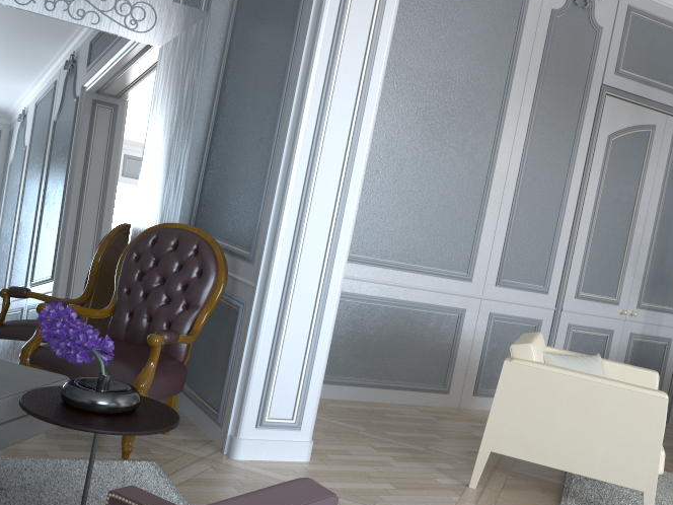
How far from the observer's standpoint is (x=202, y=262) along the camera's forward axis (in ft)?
11.9

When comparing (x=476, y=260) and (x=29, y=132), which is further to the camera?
(x=476, y=260)

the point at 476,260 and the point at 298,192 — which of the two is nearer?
the point at 298,192

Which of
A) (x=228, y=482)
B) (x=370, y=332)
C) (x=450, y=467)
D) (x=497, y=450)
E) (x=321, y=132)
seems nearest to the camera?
(x=228, y=482)

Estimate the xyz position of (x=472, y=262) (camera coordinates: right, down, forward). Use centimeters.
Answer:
(78, 6, 514)

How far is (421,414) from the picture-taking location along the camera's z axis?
4904 millimetres

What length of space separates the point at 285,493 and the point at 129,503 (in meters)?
0.42

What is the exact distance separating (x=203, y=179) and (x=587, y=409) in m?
2.01

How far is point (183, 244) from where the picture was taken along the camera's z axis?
369cm

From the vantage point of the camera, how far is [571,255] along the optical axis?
5.48m

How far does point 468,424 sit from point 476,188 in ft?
4.33

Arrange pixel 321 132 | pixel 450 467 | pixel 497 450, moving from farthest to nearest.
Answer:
1. pixel 450 467
2. pixel 497 450
3. pixel 321 132

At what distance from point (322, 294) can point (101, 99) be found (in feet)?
4.42

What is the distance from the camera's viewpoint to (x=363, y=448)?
399 cm

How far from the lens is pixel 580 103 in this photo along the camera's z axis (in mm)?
5358

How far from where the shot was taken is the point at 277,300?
3488 mm

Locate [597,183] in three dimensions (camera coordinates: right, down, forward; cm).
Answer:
(162, -43, 551)

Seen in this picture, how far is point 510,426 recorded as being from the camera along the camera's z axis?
12.1 ft

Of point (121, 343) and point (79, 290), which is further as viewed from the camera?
point (79, 290)

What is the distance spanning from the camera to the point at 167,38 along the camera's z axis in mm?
4090

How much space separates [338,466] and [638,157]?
3123 mm

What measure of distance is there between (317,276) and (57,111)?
136 cm

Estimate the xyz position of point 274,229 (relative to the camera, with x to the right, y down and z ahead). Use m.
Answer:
(-0.24, -0.09, 3.48)
